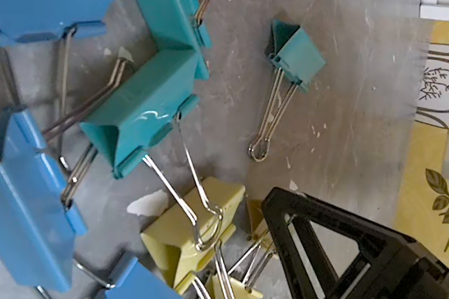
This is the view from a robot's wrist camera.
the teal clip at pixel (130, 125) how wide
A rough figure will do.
around 1 inch
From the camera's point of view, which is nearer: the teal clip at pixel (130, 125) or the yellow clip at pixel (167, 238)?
the teal clip
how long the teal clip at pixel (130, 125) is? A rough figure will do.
around 2 inches
